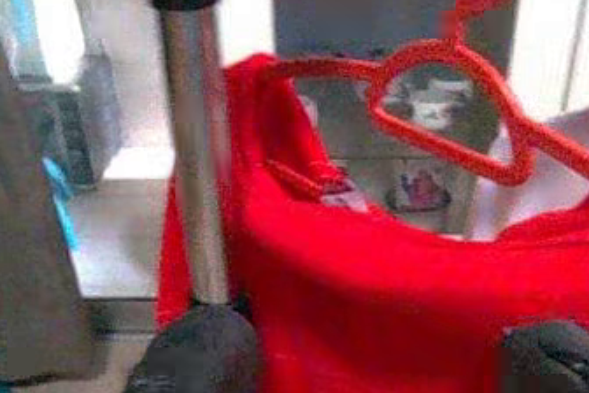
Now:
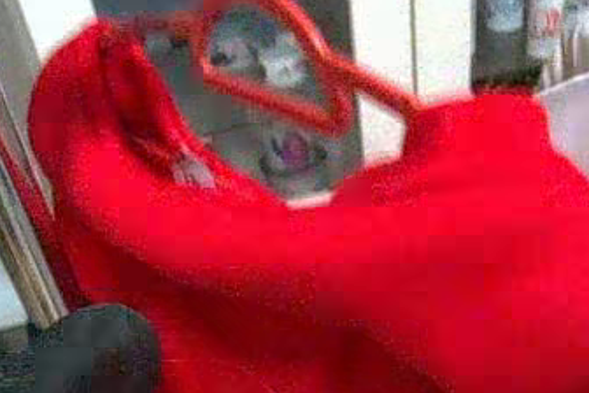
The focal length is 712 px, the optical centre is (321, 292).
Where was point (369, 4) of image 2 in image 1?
[528, 69]
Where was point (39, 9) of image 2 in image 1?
[222, 20]
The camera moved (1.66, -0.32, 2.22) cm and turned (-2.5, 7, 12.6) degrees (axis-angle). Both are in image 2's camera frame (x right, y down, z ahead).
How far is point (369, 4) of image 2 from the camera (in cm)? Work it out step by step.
In image 1: (528, 69)
Lens distortion: small
Corrected for the turn = (528, 69) rotated by (2.5, -7, -12.6) degrees = (384, 10)
Parallax in x = 384 - 369 = 15 px
Pixels from centre = 384 - 321 = 63 px
Depth = (focal length * move right - pixels from centre * move ahead) / parallax = (712 * 1.66 - 63 * 2.22) / 15 = (1181.92 - 139.86) / 15 = 1042.06 / 15 = 69.5 cm
